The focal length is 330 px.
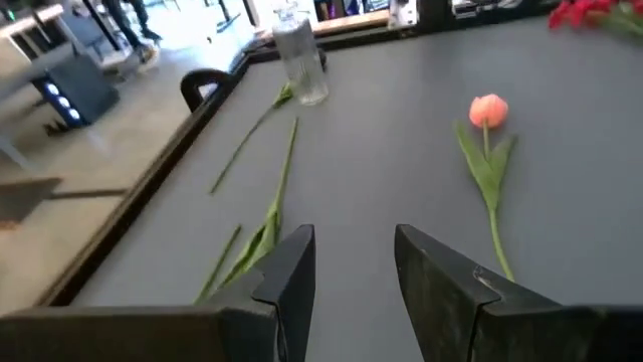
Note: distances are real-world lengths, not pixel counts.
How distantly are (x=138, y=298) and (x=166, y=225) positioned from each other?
3.52 inches

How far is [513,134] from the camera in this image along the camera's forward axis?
0.334 meters

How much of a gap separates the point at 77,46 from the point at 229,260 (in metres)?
3.588

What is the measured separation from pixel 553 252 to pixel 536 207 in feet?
0.145

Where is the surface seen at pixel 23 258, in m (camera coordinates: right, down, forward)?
(-1.601, 0.397, 1.712)

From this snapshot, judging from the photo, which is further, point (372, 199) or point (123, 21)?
point (123, 21)

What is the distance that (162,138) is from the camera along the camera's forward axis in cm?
236.8

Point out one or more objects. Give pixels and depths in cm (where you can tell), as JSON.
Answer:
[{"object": "loose green stem", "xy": [244, 144], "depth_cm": 44.9}, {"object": "clear vase", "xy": [299, 60]}]

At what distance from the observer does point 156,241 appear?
1.133 feet

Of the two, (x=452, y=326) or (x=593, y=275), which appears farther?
(x=593, y=275)

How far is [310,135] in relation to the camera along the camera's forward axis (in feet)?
1.394

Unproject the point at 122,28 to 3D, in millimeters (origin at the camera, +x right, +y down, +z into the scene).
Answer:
(-2351, -1801, 3732)

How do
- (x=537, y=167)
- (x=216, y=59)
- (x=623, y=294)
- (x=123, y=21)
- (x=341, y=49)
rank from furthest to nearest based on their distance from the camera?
(x=123, y=21) → (x=216, y=59) → (x=341, y=49) → (x=537, y=167) → (x=623, y=294)

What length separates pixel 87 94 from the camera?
9.315 feet

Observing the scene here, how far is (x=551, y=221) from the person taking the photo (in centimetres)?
25.3

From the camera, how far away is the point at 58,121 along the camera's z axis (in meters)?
2.955

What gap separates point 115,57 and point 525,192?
4.347 meters

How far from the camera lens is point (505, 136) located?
0.336m
